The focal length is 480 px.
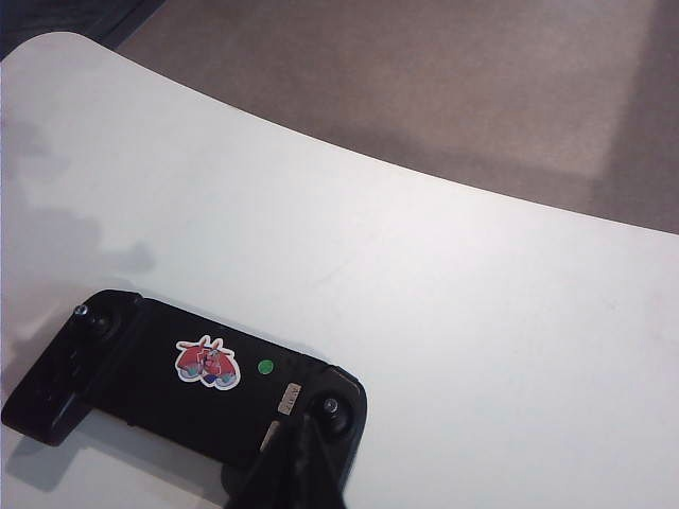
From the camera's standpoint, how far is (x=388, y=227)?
399 mm

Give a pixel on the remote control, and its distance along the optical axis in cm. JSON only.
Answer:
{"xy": [180, 383], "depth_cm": 32.0}

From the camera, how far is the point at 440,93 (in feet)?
4.870

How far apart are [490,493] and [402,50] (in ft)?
4.967

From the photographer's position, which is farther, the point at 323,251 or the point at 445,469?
the point at 323,251

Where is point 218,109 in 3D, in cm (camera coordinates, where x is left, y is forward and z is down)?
(12.4, 46.9, -13.9)

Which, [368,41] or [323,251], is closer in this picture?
[323,251]

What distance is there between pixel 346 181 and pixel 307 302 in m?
0.117

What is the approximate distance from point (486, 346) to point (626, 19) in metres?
1.687

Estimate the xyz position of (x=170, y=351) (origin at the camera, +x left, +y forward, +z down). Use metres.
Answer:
(0.120, 0.330, 0.067)

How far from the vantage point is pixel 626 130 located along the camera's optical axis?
137.4cm

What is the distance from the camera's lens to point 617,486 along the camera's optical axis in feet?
0.999

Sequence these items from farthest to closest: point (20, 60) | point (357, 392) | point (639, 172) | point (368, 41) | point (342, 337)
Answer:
point (368, 41)
point (639, 172)
point (20, 60)
point (342, 337)
point (357, 392)

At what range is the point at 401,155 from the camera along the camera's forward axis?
1.391 meters

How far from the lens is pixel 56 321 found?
37.6 cm

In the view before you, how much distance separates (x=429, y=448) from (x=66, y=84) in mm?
489

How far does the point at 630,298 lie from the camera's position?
360mm

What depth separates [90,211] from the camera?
1.387ft
